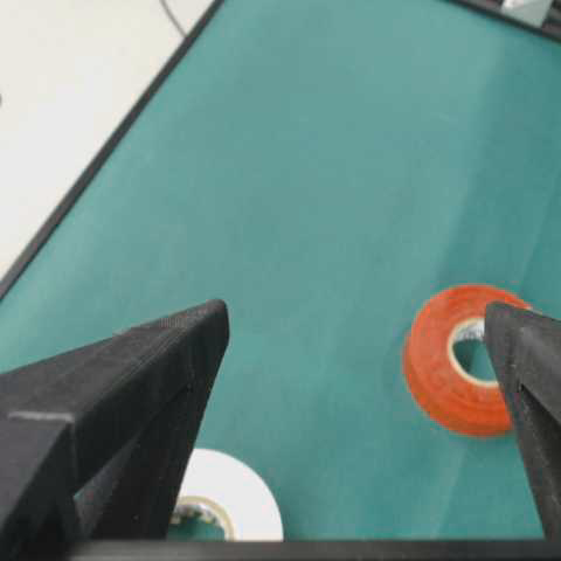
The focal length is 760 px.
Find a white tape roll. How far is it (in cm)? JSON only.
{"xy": [222, 491], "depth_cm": 31.0}
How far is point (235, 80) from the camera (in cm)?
43.1
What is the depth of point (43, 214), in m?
0.367
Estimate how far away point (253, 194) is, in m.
0.398
